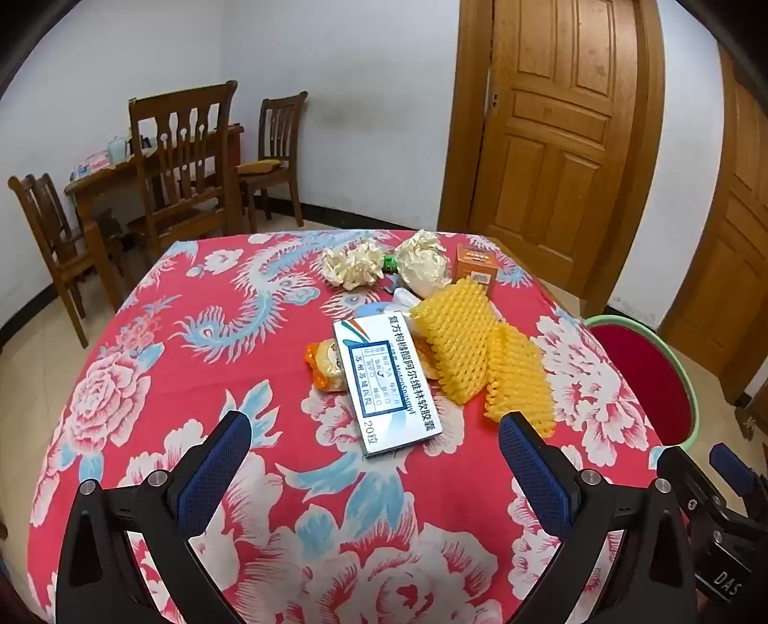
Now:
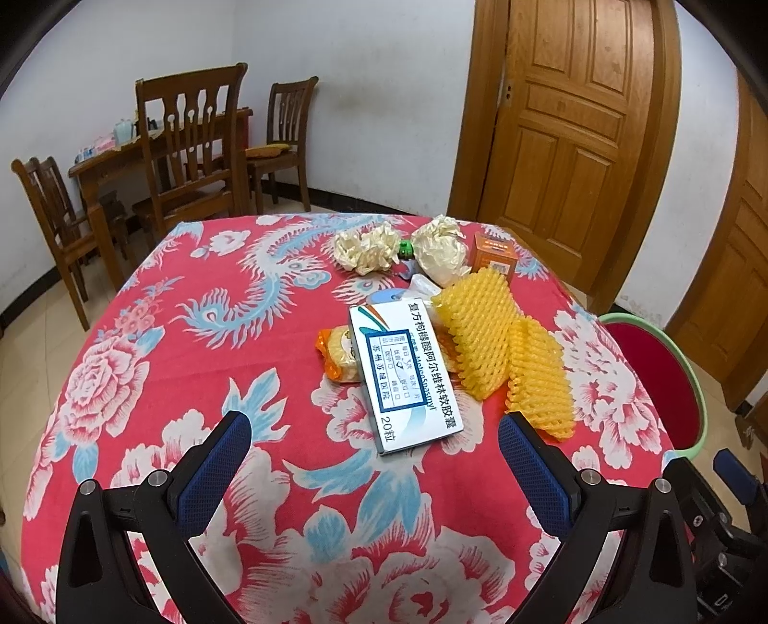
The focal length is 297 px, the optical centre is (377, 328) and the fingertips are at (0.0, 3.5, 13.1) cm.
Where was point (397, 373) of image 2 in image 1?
[378, 381]
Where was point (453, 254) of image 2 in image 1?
[433, 267]
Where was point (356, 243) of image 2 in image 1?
[342, 260]
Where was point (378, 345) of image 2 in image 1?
[360, 355]
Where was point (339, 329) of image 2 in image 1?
[326, 342]
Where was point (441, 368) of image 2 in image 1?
[419, 376]
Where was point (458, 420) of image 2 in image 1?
[437, 423]
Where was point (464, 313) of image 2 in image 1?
[440, 323]
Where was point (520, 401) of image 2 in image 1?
[498, 403]
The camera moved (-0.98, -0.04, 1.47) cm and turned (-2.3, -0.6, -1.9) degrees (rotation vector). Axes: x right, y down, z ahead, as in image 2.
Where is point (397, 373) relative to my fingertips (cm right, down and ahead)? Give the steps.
Match in image 1: (378, 381)
Lens distortion: small
Without the rotation = (378, 381) rotated by (2.3, 0.6, 1.9) degrees = (380, 369)
Disparity in x = 380 - 397 = -17 px
Pixels from centre = 380 - 377 = 3 px
Depth = (focal length · move right - pixels from centre · move ahead) / disparity = (297 · (-0.98) - 3 · 1.47) / (-17) = (-291.06 - 4.41) / (-17) = -295.47 / (-17) = 17.4 cm
Right of the camera = (x - centre x) · depth / focal length = (397 - 377) · 17.4 / 297 = 1.2 cm
Down from the camera = (y - centre y) · depth / focal length = (373 - 328) · 17.4 / 297 = 2.6 cm
Offset = (right, down, depth) - fingertips = (1.2, 2.6, 17.4) - (0.0, 3.5, 13.1) = (1.2, -0.9, 4.3) cm
If I closed now, would that point be between the fingertips? no
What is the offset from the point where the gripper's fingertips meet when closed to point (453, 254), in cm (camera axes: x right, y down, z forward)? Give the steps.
Match in image 1: (433, 267)
Lens distortion: too large to triangulate
Depth by eye ≈ 24.7 cm
Right of the camera ≈ 6.6 cm
Down from the camera ≈ -6.5 cm
Offset = (right, down, depth) - fingertips = (6.6, -6.5, 24.7) - (0.0, 3.5, 13.1) = (6.6, -10.0, 11.6) cm
If I closed now, would that point be between the fingertips? no
